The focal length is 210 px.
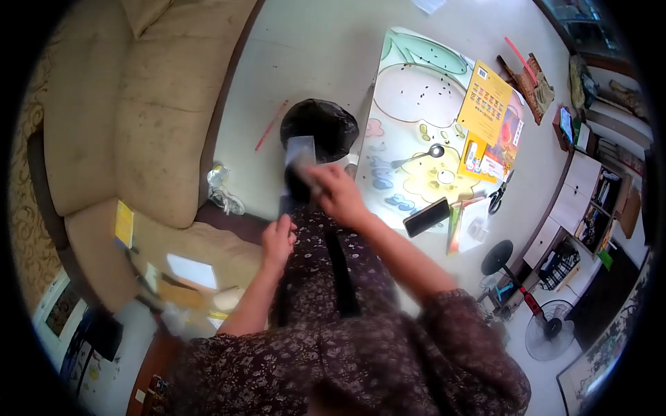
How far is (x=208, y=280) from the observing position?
2.793ft

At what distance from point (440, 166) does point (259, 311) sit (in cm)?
59.9

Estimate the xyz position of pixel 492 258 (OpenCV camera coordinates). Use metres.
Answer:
(1.435, 0.552, 1.474)

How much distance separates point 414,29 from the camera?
791mm

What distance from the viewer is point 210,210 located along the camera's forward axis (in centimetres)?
115.1

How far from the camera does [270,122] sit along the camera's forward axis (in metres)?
0.988

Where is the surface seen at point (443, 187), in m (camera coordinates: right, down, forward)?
(0.350, -0.034, 0.613)

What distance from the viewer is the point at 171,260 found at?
2.620ft

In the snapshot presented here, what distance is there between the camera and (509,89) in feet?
1.504

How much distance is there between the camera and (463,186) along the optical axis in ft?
2.027

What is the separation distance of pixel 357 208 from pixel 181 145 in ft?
2.313

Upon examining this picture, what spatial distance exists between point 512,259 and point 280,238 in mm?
2200

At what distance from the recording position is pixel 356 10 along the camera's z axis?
0.710 meters

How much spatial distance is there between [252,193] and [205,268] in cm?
49.4

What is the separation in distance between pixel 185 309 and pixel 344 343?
1228 millimetres

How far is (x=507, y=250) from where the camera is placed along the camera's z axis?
142.0cm

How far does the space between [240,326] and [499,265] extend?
2186mm

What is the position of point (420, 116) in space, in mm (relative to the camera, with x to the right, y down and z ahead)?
(238, -222, 522)
